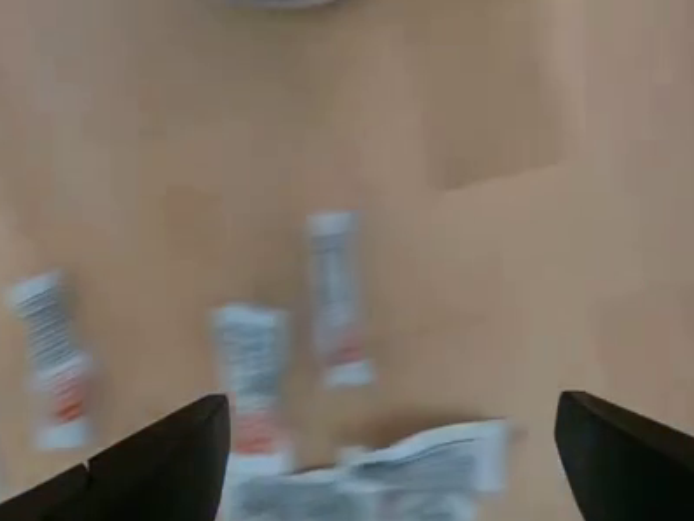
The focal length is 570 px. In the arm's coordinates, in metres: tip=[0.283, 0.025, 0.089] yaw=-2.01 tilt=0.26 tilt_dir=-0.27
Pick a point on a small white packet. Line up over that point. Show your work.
Small white packet: at (448, 460)
Spot straight below the gripper: (378, 341)
Error right in the picture ≈ 0.026 m
Error up in the picture ≈ -0.043 m
Picture right, in the arm's axes = (cos(yaw), sin(yaw)) = (cos(-2.01), sin(-2.01)) = (-0.425, -0.905)
Picture up, in the arm's axes = (-sin(yaw), cos(yaw)) = (0.905, -0.425)
Move = error right × picture right + error up × picture up = 0.026 × (-0.425, -0.905) + (-0.043) × (0.905, -0.425) = (-0.050, -0.005) m
New position = tip + move = (0.283, 0.025) + (-0.050, -0.005) = (0.233, 0.020) m
Length of the move = √((-0.050)² + (-0.005)²) = 0.050 m
Lined up already (within 0.02 m)? 0.050 ≥ 0.02, so no
